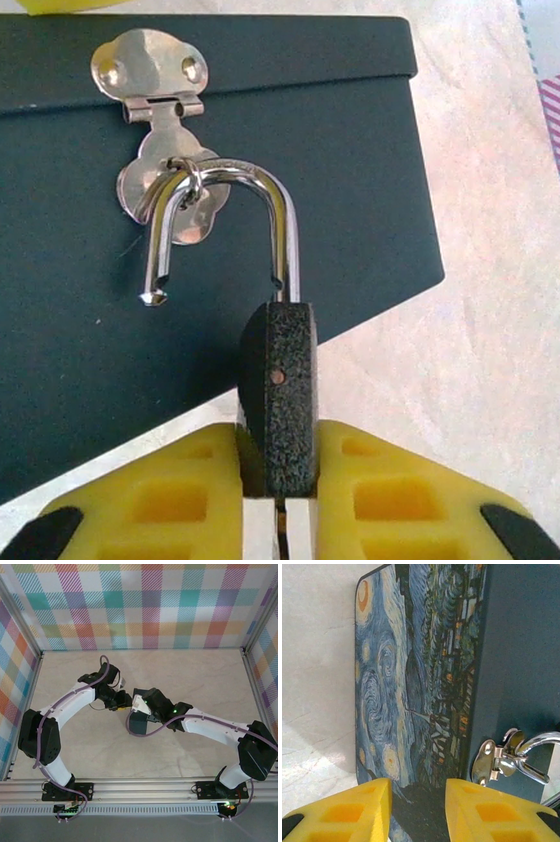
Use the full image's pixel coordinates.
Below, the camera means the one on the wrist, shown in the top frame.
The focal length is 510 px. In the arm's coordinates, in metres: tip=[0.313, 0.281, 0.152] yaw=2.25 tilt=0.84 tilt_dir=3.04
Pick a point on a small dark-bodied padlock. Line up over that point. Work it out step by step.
Small dark-bodied padlock: pixel (277, 377)
Where the gripper would land: (63, 377)
Error right in the image ≈ -0.013 m (measured parallel to the ground, though from here the point appears right of the landing spot)
Error up in the image ≈ 0.017 m
Image right, in the arm's axes = (cos(yaw), sin(yaw)) = (cos(2.25), sin(2.25)) = (-0.628, 0.778)
Image up, in the arm's axes = (-sin(yaw), cos(yaw)) = (-0.778, -0.628)
Move = error right × image right + error up × image up = -0.013 × (-0.628, 0.778) + 0.017 × (-0.778, -0.628) = (-0.005, -0.021) m
New position = tip + move = (0.313, 0.281) + (-0.005, -0.021) = (0.308, 0.260) m
Distance to move = √((-0.005)² + (-0.021)²) = 0.022 m
Lined up to begin with (within 0.02 m)? 0.022 ≥ 0.02, so no
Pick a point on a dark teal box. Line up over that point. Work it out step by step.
Dark teal box: pixel (5, 324)
Where the gripper would land: (63, 377)
Error right in the image ≈ -0.043 m
Error up in the image ≈ 0.025 m
Image right, in the arm's axes = (cos(yaw), sin(yaw)) = (cos(2.25), sin(2.25)) = (-0.628, 0.778)
Image up, in the arm's axes = (-sin(yaw), cos(yaw)) = (-0.778, -0.628)
Move = error right × image right + error up × image up = -0.043 × (-0.628, 0.778) + 0.025 × (-0.778, -0.628) = (0.008, -0.049) m
New position = tip + move = (0.313, 0.281) + (0.008, -0.049) = (0.321, 0.232) m
Distance to move = √(0.008² + (-0.049)²) = 0.050 m
Lined up to begin with (within 0.02 m)? 0.050 ≥ 0.02, so no
